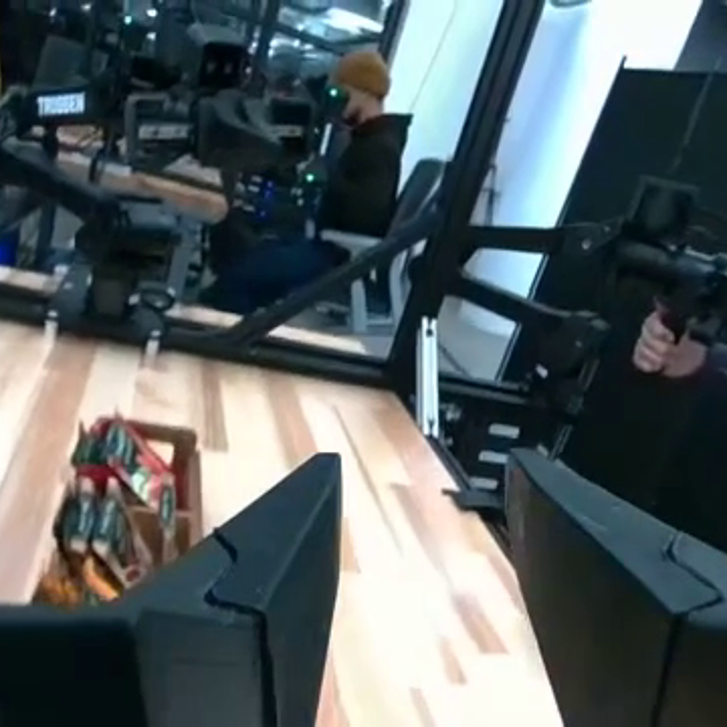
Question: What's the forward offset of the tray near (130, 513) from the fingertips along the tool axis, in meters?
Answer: About 0.212 meters.

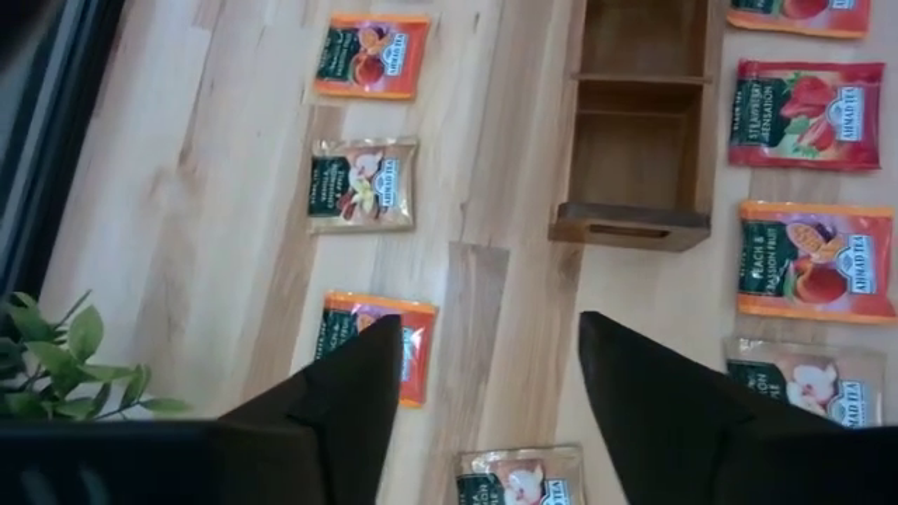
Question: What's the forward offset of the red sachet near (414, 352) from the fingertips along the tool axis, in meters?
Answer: About 0.151 meters.

